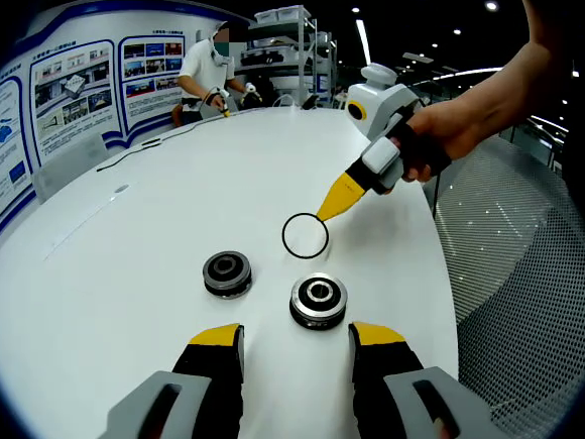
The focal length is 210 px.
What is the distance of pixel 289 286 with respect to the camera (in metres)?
0.18

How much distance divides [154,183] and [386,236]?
43.4 cm

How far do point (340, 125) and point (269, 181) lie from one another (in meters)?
0.63

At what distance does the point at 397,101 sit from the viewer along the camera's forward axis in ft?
0.58

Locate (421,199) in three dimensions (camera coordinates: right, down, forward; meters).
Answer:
(0.210, -0.035, 0.304)

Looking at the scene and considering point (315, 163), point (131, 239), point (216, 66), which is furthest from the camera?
point (216, 66)

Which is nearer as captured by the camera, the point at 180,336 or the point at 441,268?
the point at 180,336

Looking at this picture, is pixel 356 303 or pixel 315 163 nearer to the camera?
pixel 356 303

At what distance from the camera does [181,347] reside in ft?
0.40

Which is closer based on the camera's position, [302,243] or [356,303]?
[356,303]

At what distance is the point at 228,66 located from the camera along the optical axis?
1.37m

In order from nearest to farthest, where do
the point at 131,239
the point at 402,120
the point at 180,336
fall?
the point at 180,336, the point at 402,120, the point at 131,239

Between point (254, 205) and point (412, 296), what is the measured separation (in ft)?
0.73

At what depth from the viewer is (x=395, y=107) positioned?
0.18 metres

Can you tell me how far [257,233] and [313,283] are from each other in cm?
10.4

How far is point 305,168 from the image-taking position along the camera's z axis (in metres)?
0.40

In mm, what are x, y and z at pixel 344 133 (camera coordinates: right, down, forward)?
(179, -298, 685)

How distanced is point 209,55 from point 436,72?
6370 mm

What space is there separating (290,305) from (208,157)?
44.6 centimetres

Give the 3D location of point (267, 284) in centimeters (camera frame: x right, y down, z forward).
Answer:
(-2.1, 5.6, 17.9)

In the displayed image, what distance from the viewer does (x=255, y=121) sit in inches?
37.14

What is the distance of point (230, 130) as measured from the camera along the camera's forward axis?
2.524 ft

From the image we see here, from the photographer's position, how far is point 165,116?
1.99 metres
